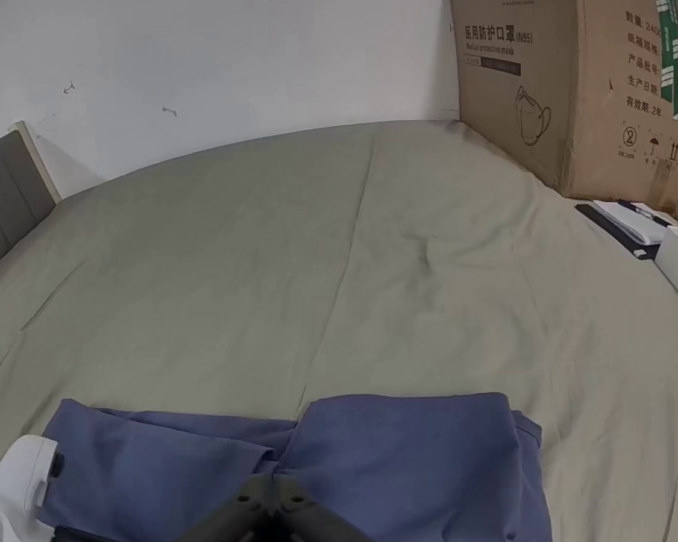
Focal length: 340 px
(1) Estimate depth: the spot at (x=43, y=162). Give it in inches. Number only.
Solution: 38.0
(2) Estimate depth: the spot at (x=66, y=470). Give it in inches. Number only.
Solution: 7.4
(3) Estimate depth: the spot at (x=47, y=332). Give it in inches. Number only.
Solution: 14.5
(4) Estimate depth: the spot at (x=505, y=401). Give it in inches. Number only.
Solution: 9.1
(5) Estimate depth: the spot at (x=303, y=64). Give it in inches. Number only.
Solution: 37.2
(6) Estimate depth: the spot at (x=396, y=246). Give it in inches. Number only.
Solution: 17.3
